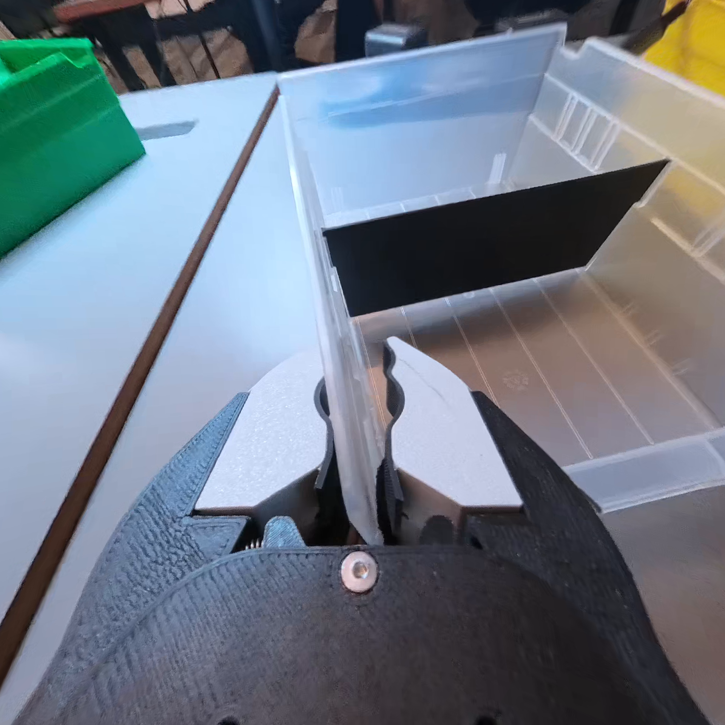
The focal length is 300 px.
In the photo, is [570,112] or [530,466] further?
[570,112]

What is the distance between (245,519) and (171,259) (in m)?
0.309

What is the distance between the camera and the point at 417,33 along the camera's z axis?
370 mm

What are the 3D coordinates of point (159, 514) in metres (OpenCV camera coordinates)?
(-0.041, 0.031, 0.062)

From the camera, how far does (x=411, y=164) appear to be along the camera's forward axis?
0.849ft

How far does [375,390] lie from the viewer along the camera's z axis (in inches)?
7.75

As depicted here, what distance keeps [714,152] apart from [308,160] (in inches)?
9.37

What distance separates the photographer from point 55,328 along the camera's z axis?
26.2 cm

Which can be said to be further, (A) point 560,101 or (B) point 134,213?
(B) point 134,213

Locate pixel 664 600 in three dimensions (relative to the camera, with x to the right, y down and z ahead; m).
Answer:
(0.134, 0.106, 0.135)

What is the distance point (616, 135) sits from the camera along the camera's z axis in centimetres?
18.5

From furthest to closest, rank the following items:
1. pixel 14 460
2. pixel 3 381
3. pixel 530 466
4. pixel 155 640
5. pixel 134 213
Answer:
1. pixel 134 213
2. pixel 3 381
3. pixel 14 460
4. pixel 530 466
5. pixel 155 640

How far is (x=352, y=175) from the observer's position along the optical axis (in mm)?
257

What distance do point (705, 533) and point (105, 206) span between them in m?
0.576

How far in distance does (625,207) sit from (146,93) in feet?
2.427

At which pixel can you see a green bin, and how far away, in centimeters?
(59, 149), 33.0 centimeters

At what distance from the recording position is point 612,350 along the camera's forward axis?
19.2 cm

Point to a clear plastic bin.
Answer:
(490, 129)

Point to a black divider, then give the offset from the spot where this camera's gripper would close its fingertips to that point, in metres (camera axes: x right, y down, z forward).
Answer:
(470, 251), offset (0.065, -0.057, 0.038)

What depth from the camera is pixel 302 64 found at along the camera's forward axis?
1.838 meters
